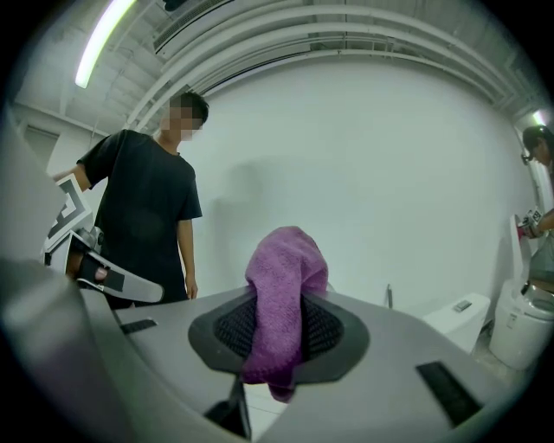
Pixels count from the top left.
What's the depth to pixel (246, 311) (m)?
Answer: About 0.075 m.
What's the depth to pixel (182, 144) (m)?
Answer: About 1.058 m.
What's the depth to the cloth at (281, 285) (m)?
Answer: About 0.087 m.
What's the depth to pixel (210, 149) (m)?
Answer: About 0.912 m.
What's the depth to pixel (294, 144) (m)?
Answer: About 0.720 m.
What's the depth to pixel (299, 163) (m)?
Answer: About 0.703 m.
